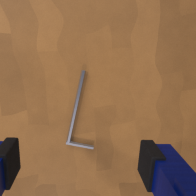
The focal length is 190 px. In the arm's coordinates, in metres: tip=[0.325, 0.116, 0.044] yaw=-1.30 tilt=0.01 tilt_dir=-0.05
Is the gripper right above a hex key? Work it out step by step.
Hex key: at (75, 114)
Going straight down, the gripper lands at: (79, 114)
Offset right in the image ≈ -0.004 m
Offset up in the image ≈ 0.001 m
Image right, in the arm's axes = (cos(yaw), sin(yaw)) = (cos(-1.30), sin(-1.30)) = (0.267, -0.964)
Image up, in the arm's axes = (-sin(yaw), cos(yaw)) = (0.964, 0.267)
Move = offset right * image right + offset up * image up = -0.004 * (0.267, -0.964) + 0.001 * (0.964, 0.267) = (0.000, 0.004) m
New position = tip + move = (0.325, 0.116) + (0.000, 0.004) = (0.325, 0.120) m
Distance to move = sqrt(0.000^2 + 0.004^2) = 0.004 m
Lined up (within 0.02 m)? 0.004 < 0.02, so yes
